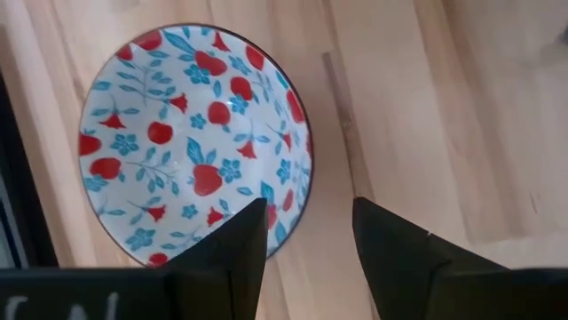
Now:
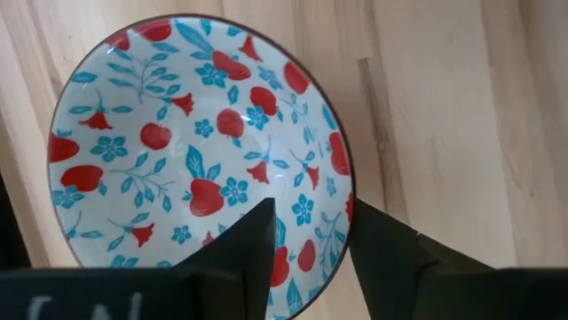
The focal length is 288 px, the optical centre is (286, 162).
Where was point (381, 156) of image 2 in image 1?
[344, 133]
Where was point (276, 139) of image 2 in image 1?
[256, 118]
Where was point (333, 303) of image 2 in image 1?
[311, 266]
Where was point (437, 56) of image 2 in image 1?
[385, 47]
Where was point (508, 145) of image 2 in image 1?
[448, 118]
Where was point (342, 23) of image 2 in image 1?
[307, 24]
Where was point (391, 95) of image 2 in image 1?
[350, 81]
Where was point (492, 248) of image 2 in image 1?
[442, 208]
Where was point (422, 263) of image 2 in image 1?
on the gripper
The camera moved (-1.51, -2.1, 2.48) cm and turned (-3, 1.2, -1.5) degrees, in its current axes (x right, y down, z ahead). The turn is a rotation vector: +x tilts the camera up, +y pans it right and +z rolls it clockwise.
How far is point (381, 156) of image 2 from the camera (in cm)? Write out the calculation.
Same point in image 1: (344, 133)
Lens distortion: small
Corrected for the turn = (344, 133) rotated by (3, -1.2, 1.5) degrees = (339, 119)
Shift in x = 339 − 381 = -42 px
Pixels from centre = 339 − 286 = 53 px
Depth = (focal length × move right − pixels from centre × move ahead) / shift = (288 × (-1.51) − 53 × 2.48) / (-42) = (-434.88 − 131.44) / (-42) = -566.32 / (-42) = 13.5 cm
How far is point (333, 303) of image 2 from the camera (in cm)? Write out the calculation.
Same point in image 1: (311, 266)
Lens distortion: small
Corrected for the turn = (311, 266) rotated by (3, -1.2, 1.5) degrees = (302, 250)
Shift in y = 250 − 303 = -53 px
Pixels from centre = 250 − 162 = 88 px
Depth = (focal length × move down − pixels from centre × move ahead) / shift = (288 × (-2.1) − 88 × 2.48) / (-53) = (-604.8 − 218.24) / (-53) = -823.04 / (-53) = 15.5 cm
